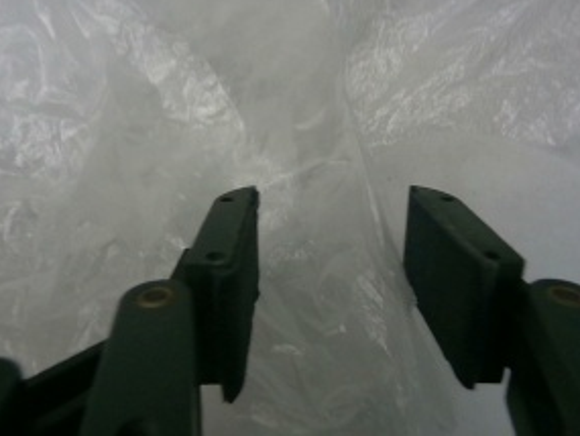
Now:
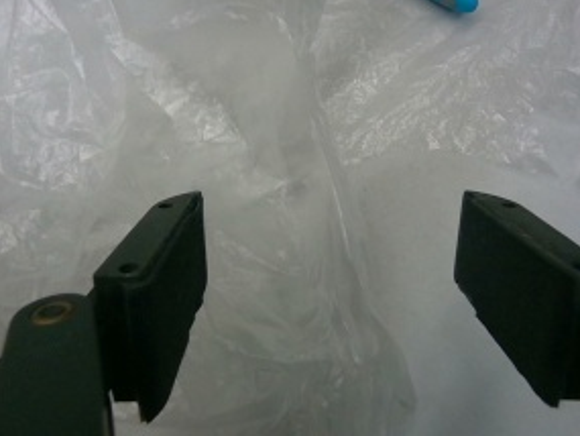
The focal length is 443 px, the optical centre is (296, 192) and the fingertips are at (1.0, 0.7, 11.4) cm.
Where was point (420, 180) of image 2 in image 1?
[452, 167]
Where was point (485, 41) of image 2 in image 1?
out of view
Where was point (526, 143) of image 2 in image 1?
[574, 123]
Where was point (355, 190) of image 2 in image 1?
[378, 180]
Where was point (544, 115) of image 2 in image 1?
out of view
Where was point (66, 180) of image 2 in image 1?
[48, 164]
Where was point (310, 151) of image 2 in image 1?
[329, 134]
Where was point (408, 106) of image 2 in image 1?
[440, 79]
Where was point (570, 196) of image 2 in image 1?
out of view
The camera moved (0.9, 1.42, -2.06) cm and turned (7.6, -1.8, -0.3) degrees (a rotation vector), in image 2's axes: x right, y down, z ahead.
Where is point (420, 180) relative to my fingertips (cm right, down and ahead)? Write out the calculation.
In image 1: (452, 167)
Lens distortion: small
Corrected for the turn = (452, 167) rotated by (-7.6, 1.8, 0.3) degrees = (468, 227)
Shift in x = 468 − 420 = 48 px
Pixels from centre = 468 − 296 = 172 px
Depth = (focal length × move right − pixels from centre × move ahead) ÷ shift = (443 × 0.9 − 172 × (-2.06)) ÷ 48 = (398.7 − (-354.32)) ÷ 48 = 753.02 ÷ 48 = 15.7 cm
Right of the camera = (x − centre x) × depth ÷ focal length = (420 − 296) × 15.7 ÷ 443 = 4.4 cm
Down from the camera = (y − centre y) × depth ÷ focal length = (180 − 192) × 15.7 ÷ 443 = -0.4 cm
Offset = (right, down, depth) − fingertips = (4.4, -0.4, 15.7) − (1.0, 0.7, 11.4) = (3.4, -1.1, 4.3) cm
Between the fingers? no
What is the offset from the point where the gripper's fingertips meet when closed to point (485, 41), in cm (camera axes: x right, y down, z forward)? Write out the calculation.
In image 1: out of view, so can't triangulate
Depth by eye ≈ 16.6 cm
Right of the camera = (x − centre x) × depth ÷ focal length = (485 − 296) × 16.6 ÷ 443 = 7.1 cm
Down from the camera = (y − centre y) × depth ÷ focal length = (41 − 192) × 16.6 ÷ 443 = -5.7 cm
Offset = (right, down, depth) − fingertips = (7.1, -5.7, 16.6) − (1.0, 0.7, 11.4) = (6.1, -6.4, 5.2) cm
Between the fingers? no
